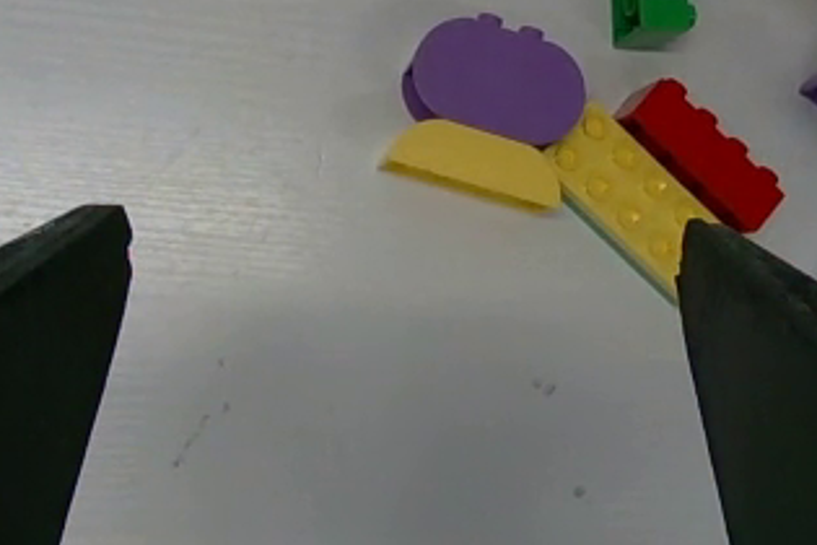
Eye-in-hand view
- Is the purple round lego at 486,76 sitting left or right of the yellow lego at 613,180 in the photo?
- Left.
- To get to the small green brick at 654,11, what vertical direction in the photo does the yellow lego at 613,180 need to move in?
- Up.
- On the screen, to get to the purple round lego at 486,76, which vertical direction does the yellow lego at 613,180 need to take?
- Up.
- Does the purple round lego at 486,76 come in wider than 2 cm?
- Yes.
